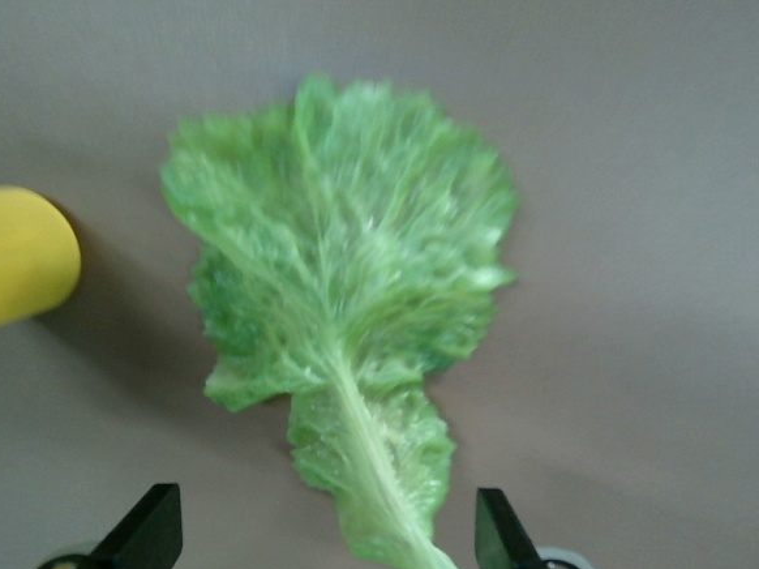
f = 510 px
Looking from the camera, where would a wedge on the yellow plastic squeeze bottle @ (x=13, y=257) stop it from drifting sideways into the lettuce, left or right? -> right
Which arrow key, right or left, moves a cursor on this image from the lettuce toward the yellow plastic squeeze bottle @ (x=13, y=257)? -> left
